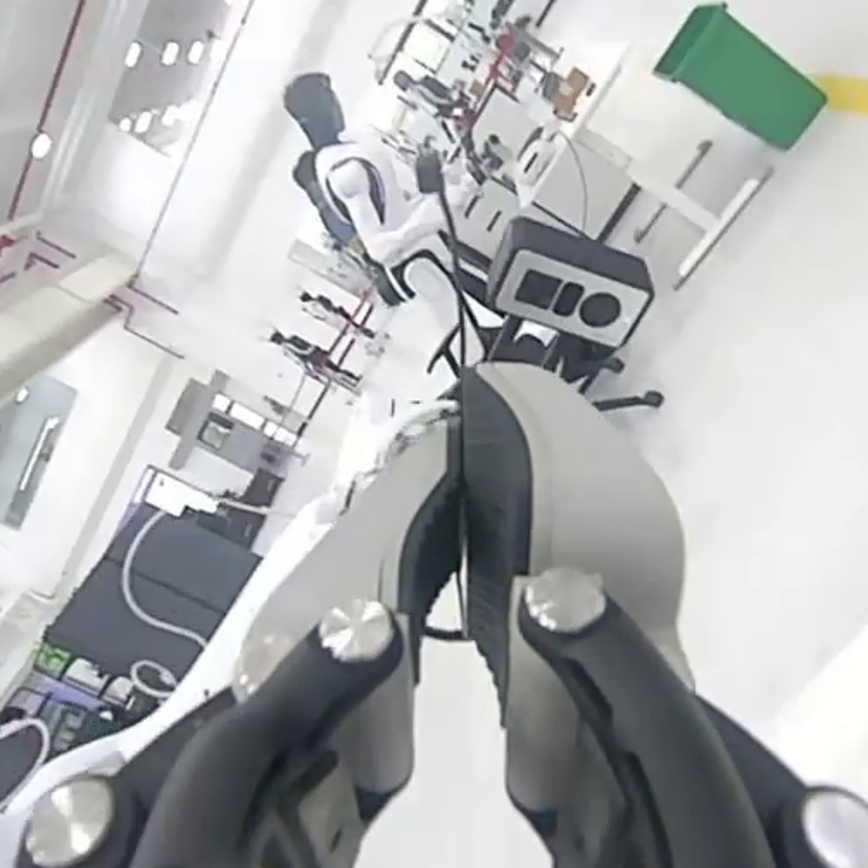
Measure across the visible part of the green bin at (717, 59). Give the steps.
True size ≈ 49.2 cm
Opposite edges: (679, 33), (811, 121)
Apparent size = √((811 − 679)² + (121 − 33)²) = 159 px
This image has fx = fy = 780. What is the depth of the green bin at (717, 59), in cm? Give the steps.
Distance = focal length × true size / apparent size = 780 × 49.2 / 159 = 241.4 cm
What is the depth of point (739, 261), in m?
2.338
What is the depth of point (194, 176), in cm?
787.5
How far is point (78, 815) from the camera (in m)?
0.072
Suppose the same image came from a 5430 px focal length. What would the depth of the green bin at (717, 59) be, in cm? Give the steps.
Distance = focal length × true size / apparent size = 5430 × 49.2 / 159 = 1680.2 cm
